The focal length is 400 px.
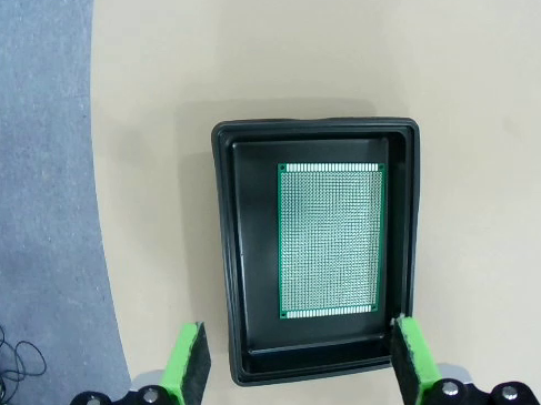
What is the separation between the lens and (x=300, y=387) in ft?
1.05

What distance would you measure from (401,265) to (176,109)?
0.644ft

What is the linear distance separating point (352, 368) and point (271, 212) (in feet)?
0.44

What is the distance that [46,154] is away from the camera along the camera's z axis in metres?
1.09

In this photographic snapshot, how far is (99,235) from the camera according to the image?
3.777 feet

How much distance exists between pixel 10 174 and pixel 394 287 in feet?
4.05

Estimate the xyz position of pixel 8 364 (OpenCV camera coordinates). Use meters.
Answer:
(-1.018, 0.607, 1.212)

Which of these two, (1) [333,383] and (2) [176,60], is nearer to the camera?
(2) [176,60]

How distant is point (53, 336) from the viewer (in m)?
1.20

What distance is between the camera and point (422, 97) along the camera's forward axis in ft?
0.93

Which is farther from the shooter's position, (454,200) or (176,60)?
(454,200)

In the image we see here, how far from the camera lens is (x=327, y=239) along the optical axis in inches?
11.54

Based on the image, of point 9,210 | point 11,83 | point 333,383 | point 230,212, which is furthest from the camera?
point 9,210

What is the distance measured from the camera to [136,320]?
0.971 ft

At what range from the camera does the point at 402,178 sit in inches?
10.62

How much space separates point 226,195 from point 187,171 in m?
0.04

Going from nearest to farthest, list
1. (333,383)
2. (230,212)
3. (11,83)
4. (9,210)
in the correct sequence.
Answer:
(230,212)
(333,383)
(11,83)
(9,210)

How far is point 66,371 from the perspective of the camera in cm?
123.3

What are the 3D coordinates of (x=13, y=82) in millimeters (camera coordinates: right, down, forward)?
(-809, -375, 1035)

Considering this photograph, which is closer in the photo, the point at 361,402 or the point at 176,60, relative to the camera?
the point at 176,60

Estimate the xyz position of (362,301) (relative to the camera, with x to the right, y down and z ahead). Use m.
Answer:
(0.072, 0.078, 0.304)

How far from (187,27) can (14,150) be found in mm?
1108

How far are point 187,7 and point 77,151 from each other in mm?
988
